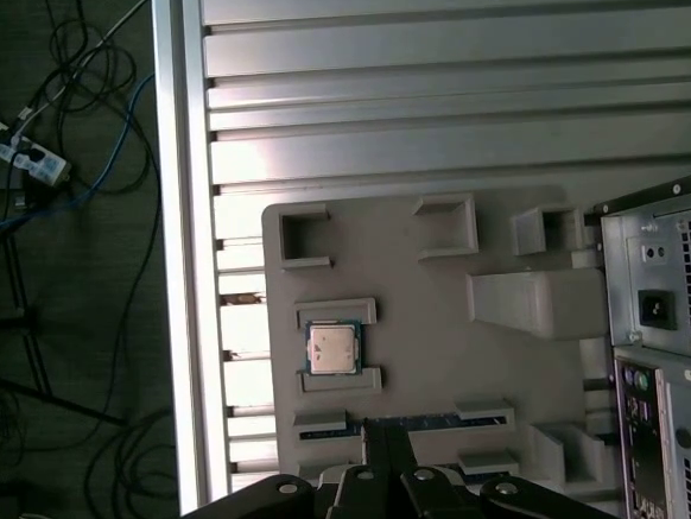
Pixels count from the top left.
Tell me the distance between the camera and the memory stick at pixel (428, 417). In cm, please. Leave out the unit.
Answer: 32.3
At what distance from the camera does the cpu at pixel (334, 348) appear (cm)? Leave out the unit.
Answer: 31.6
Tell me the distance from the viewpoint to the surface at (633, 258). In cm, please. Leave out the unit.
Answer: 31.8
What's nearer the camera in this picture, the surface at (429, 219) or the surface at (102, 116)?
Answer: surface at (429, 219)
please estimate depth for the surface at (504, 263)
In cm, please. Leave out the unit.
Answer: 33.2
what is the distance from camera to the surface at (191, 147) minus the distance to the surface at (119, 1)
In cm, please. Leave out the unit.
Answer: -86.0
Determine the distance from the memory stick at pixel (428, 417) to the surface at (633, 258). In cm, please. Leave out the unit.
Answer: 17.9
